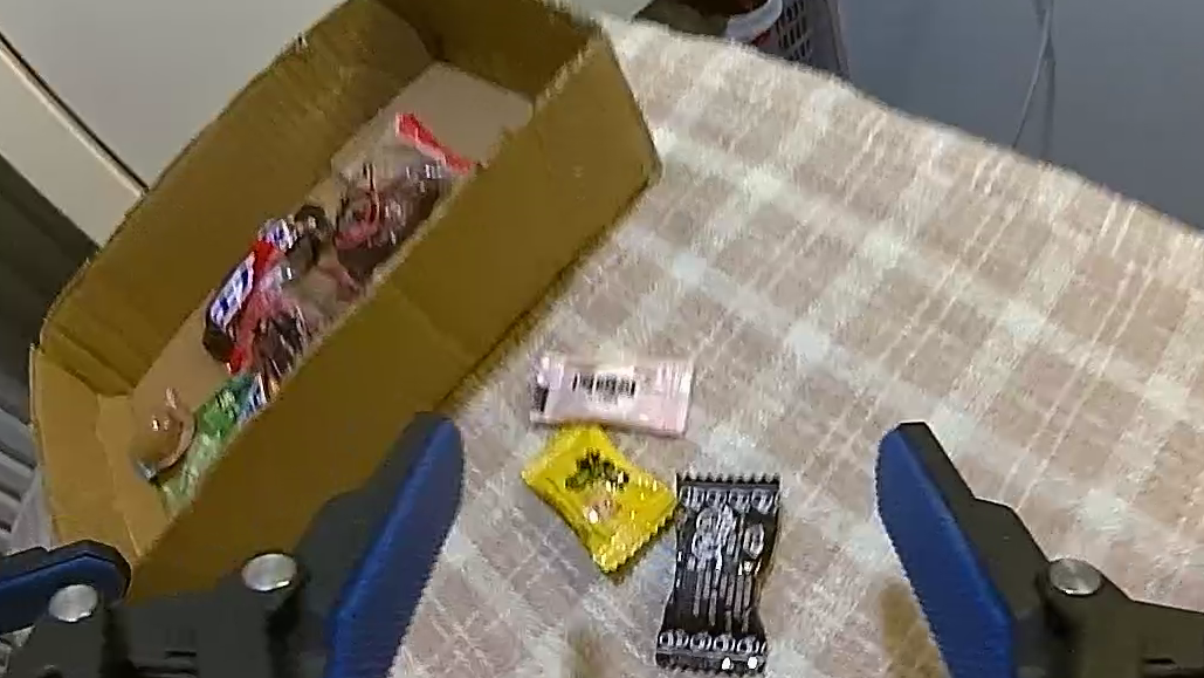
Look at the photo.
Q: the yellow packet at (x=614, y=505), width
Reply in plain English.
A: 2.4 centimeters, roughly.
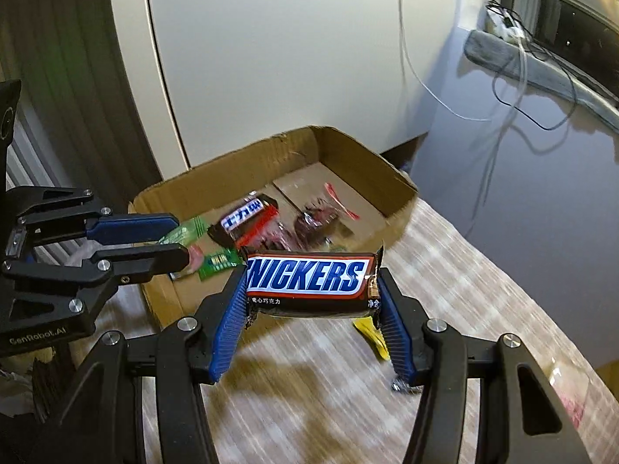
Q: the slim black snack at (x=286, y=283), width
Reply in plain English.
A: 2.6 centimeters, roughly.
